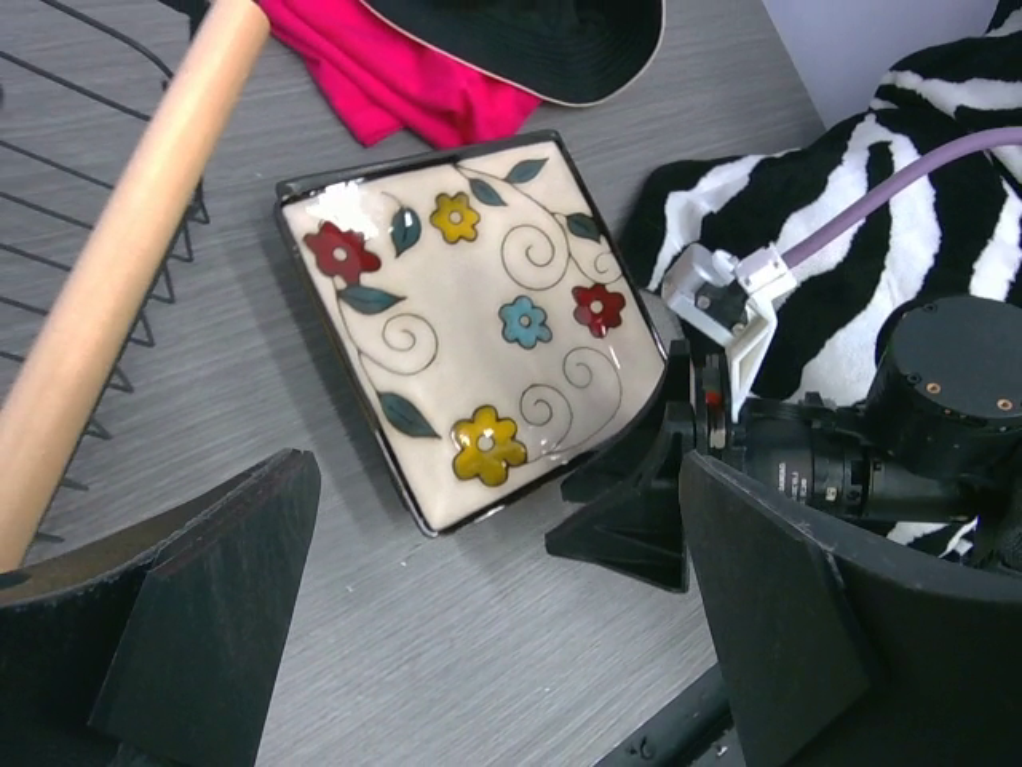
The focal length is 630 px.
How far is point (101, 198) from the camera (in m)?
0.357
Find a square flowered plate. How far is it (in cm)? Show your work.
Location: (484, 315)
Opposite edges: (412, 159), (555, 471)
Apparent size = √((555 - 412)² + (471 - 159)²) = 343 px
True size ≈ 21.4 cm
Depth = focal length × true size / apparent size = 630 × 21.4 / 343 = 39.3 cm
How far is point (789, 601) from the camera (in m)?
0.093
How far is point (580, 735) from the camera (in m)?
0.401
